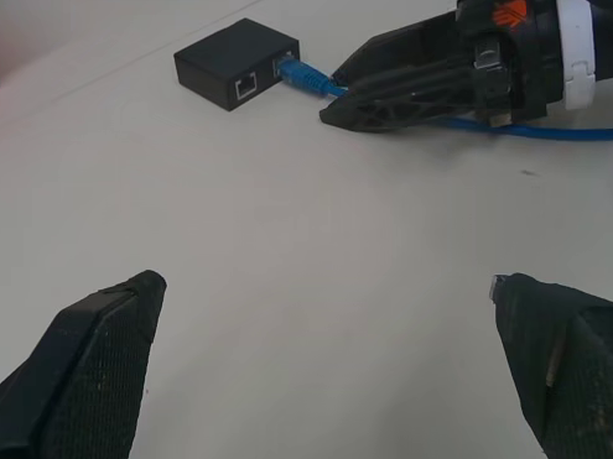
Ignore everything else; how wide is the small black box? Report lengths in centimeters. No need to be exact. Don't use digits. six centimetres
